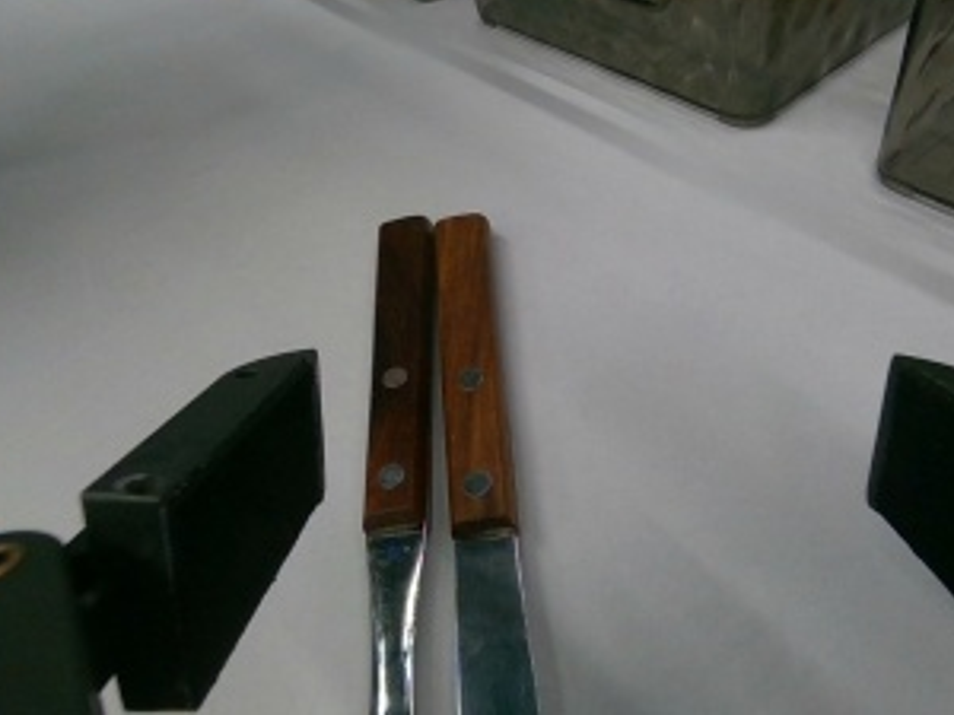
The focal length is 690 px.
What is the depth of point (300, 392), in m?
0.086
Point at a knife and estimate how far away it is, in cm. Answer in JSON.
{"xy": [488, 490], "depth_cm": 14.0}
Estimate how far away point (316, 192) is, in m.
0.236
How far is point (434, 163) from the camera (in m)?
0.236
